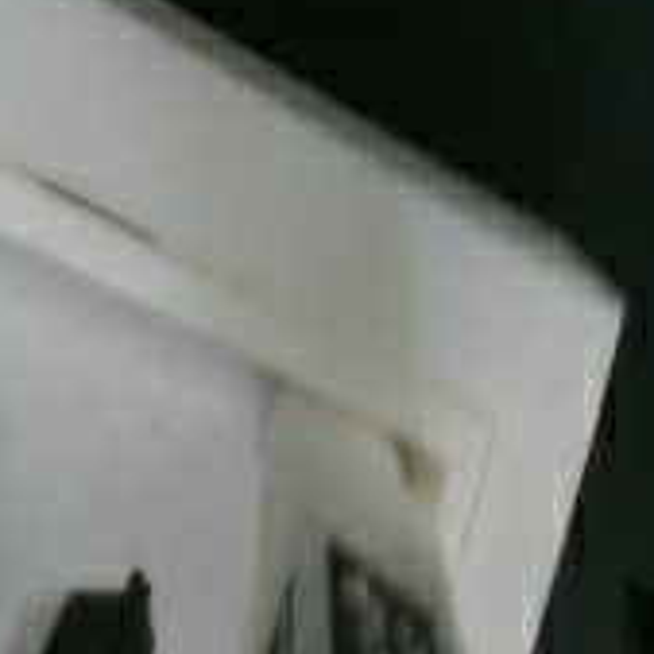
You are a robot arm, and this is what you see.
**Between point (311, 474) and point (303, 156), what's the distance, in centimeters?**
About 3.4cm, straight-line.

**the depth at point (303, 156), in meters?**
Around 0.112m.

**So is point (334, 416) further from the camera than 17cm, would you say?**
Nope.

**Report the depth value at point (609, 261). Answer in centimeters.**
Its depth is about 15.1cm.

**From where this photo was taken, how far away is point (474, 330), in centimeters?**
The depth is 12.0cm.

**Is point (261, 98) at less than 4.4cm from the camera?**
Nope.

